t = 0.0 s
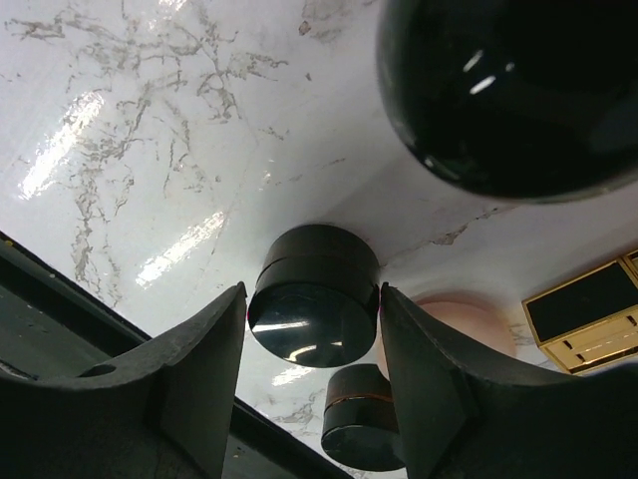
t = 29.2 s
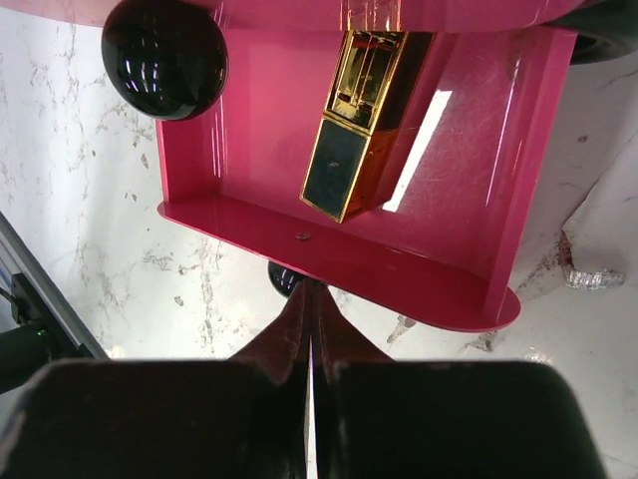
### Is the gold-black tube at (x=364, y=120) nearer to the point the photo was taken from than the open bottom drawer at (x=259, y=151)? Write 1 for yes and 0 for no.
1

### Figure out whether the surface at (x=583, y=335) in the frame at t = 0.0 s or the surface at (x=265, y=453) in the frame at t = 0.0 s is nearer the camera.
Of the surface at (x=265, y=453) in the frame at t = 0.0 s and the surface at (x=583, y=335) in the frame at t = 0.0 s, the one in front from the camera's view is the surface at (x=583, y=335) in the frame at t = 0.0 s.

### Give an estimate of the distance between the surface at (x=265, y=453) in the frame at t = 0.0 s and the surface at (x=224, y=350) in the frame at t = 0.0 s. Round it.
The actual distance between the surface at (x=265, y=453) in the frame at t = 0.0 s and the surface at (x=224, y=350) in the frame at t = 0.0 s is close to 8 inches.

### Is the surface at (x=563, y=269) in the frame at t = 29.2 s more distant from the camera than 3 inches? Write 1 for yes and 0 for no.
1

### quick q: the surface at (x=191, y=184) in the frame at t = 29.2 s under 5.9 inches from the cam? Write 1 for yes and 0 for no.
0

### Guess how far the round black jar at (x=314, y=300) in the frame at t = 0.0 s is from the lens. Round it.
Relative to the camera, the round black jar at (x=314, y=300) in the frame at t = 0.0 s sits at a depth of 5 inches.

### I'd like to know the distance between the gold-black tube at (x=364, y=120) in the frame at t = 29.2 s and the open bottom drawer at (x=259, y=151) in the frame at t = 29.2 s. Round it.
The segment joining the gold-black tube at (x=364, y=120) in the frame at t = 29.2 s and the open bottom drawer at (x=259, y=151) in the frame at t = 29.2 s has a length of 3 inches.

